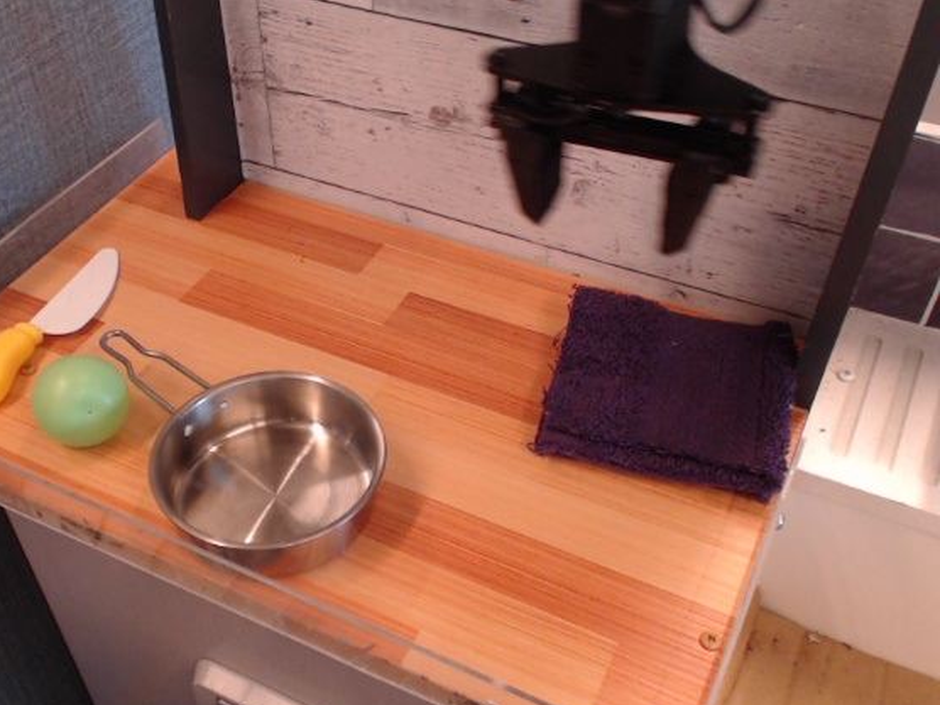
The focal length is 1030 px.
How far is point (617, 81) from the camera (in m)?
0.356
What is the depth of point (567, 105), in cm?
39.0
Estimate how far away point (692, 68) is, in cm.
36.7
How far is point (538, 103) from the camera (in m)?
0.388
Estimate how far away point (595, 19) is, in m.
0.342
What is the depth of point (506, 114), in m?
0.387
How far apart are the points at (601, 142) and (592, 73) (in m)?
0.035
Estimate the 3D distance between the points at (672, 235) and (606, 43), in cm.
8.3
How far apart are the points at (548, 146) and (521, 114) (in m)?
0.023
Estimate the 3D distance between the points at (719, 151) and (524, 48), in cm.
8.3
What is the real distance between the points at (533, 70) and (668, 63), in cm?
4.8
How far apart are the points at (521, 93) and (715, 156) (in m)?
0.076
